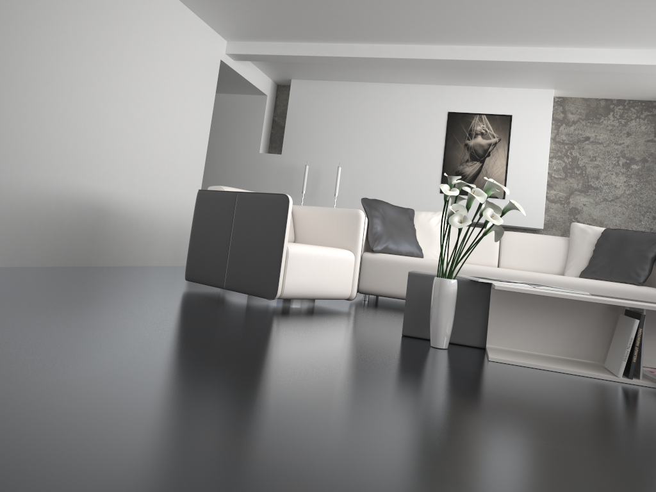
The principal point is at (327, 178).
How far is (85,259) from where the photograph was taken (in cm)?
439

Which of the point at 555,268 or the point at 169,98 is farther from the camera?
the point at 169,98

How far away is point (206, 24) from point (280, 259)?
3.49m

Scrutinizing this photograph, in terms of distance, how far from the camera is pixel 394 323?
3248 millimetres

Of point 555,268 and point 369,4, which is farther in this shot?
point 369,4

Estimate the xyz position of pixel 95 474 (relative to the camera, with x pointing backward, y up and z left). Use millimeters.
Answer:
(-882, -463, 364)

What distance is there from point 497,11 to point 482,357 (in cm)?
325

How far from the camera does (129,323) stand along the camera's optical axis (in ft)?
7.21

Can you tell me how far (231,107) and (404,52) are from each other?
9.38 feet

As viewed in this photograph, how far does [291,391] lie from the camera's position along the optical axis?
150cm

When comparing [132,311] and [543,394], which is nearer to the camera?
[543,394]

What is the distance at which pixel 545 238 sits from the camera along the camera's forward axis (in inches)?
186

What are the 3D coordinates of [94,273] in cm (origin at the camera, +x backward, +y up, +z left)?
(-397, -67, 164)

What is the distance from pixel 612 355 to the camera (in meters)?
2.41

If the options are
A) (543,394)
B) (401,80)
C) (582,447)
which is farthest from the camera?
(401,80)

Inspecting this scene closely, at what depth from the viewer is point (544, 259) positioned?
4.63 m

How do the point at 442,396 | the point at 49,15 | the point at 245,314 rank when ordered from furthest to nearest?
1. the point at 49,15
2. the point at 245,314
3. the point at 442,396

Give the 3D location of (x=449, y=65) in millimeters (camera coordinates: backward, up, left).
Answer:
(-5756, 1156, -1239)

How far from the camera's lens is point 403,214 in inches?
186

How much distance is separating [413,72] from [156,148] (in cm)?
309

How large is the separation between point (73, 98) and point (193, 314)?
2.27 meters

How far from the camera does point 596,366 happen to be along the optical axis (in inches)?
97.5

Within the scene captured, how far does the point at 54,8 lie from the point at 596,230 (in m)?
4.41
